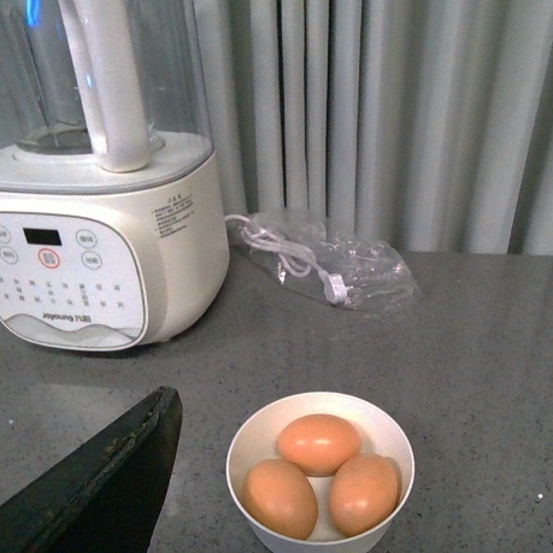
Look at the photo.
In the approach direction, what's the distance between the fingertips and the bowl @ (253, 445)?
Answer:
155 millimeters.
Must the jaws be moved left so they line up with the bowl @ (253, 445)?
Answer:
yes
